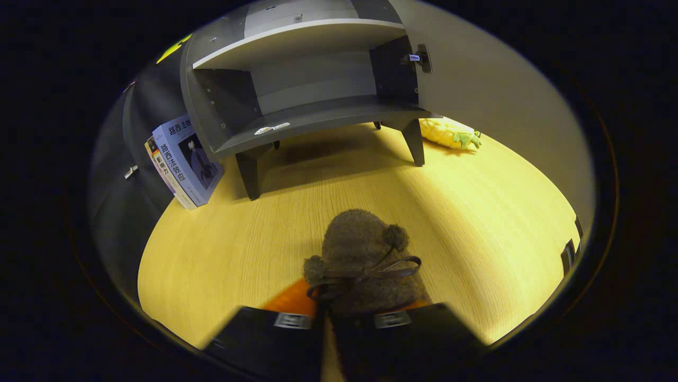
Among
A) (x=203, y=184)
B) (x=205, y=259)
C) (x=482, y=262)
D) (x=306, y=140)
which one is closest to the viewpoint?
(x=482, y=262)

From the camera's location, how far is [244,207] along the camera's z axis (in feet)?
0.956

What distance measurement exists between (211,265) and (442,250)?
331 mm

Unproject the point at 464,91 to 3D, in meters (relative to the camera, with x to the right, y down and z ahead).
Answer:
(0.136, -0.136, 0.120)

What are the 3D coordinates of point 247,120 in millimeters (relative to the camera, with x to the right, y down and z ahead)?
(-232, -215, 337)

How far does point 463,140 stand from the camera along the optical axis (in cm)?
30.6

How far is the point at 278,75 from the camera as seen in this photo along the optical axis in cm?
33.8

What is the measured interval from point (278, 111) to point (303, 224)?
0.375m

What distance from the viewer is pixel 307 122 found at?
0.722ft

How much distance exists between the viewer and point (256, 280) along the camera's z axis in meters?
0.175

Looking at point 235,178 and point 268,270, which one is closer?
point 268,270

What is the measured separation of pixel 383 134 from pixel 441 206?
31.4 centimetres

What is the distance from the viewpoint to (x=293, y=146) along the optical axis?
0.486 m

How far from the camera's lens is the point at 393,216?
0.747ft

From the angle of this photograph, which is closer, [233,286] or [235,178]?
[233,286]

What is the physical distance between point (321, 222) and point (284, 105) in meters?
0.406

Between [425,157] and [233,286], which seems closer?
[233,286]

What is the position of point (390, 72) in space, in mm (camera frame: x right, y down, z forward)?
(102, -306, 268)

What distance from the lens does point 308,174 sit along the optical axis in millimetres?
341

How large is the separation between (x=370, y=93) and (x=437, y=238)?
1.510 feet

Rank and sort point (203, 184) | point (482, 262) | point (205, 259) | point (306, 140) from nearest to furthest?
point (482, 262), point (205, 259), point (203, 184), point (306, 140)

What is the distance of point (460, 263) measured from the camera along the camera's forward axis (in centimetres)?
15.3

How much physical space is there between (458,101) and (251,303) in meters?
0.367
